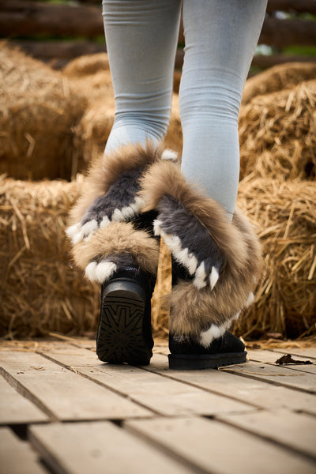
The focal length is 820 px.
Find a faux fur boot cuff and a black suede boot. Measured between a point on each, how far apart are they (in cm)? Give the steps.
Faux fur boot cuff: pixel (201, 253), depth ~ 139.6 cm
Black suede boot: pixel (118, 252), depth ~ 145.2 cm
Difference across the image ~ 14.4 cm
Depth difference = 145.2 - 139.6 = 5.6 cm
Distance = sqrt(difference across the image**2 + depth difference**2) = sqrt(14.4**2 + 5.6**2) = 15.5 cm
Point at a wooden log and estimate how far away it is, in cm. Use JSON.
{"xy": [59, 49], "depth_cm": 374.9}
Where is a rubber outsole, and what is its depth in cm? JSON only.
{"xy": [122, 325], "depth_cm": 141.9}
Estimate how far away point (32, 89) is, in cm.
256.5
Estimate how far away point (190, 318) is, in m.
1.416
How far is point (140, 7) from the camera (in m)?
1.514
